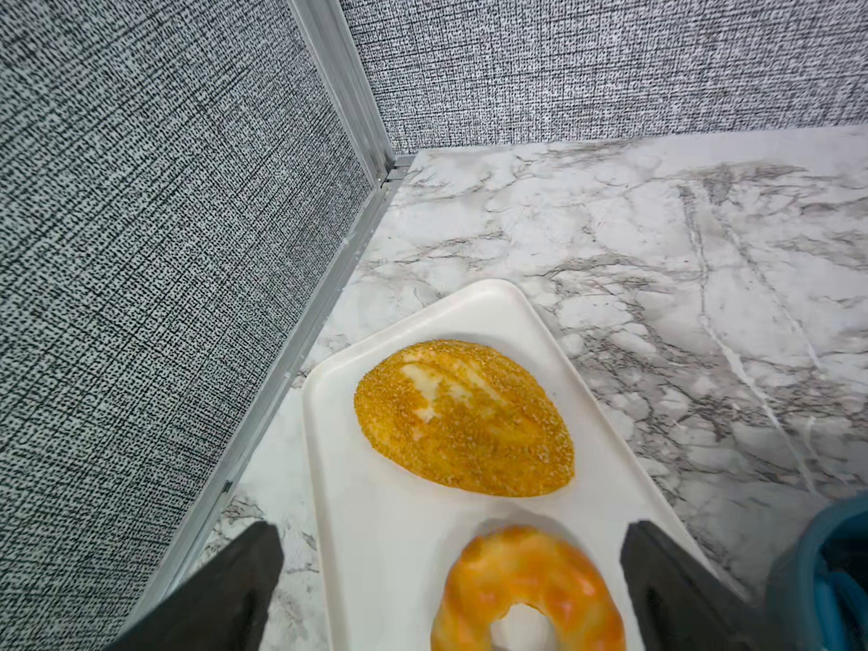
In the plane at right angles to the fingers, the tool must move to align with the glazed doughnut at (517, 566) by 41 mm right and 116 mm down.
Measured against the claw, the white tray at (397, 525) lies left.
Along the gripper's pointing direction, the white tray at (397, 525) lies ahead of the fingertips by 110 mm.
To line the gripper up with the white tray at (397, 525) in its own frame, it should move 33 mm left and 143 mm down.
